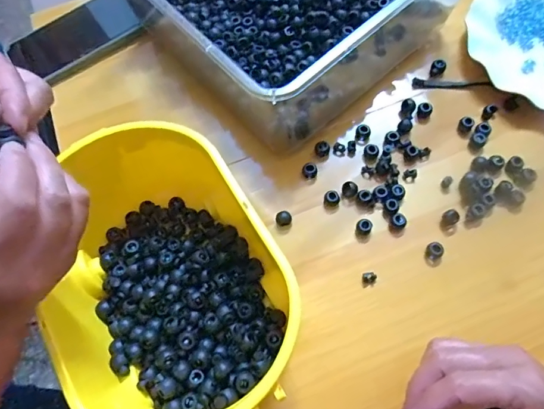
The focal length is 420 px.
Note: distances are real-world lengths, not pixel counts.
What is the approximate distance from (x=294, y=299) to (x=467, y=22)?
1.260 feet

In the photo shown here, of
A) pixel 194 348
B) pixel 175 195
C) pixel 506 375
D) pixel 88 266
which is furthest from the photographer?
pixel 175 195

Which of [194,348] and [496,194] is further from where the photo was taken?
[496,194]

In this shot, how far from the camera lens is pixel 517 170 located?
1.332ft

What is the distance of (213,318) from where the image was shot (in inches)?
13.53

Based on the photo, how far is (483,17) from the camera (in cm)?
47.0

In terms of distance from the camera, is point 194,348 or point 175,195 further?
point 175,195

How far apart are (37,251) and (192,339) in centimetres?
15.1

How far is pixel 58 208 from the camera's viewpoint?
230 mm

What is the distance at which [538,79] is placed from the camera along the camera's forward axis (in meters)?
0.450

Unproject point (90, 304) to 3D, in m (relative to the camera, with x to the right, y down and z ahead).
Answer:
(-0.157, 0.087, 0.360)

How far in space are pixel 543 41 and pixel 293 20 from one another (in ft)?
0.917

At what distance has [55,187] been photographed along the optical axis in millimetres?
233

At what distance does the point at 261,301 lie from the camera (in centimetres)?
34.8

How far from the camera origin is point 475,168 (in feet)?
1.364

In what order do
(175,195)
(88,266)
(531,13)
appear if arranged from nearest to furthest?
(88,266) → (175,195) → (531,13)

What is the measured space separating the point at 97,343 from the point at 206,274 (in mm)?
102

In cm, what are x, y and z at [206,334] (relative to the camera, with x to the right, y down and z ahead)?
(-5.4, 10.6, 33.8)

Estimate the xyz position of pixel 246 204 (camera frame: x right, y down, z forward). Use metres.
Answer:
(-0.019, 0.001, 0.306)

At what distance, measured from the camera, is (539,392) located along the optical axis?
25.0 centimetres

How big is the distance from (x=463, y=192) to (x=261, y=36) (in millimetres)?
275

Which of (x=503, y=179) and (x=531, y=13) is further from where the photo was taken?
(x=531, y=13)

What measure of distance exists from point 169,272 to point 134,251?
0.040 metres
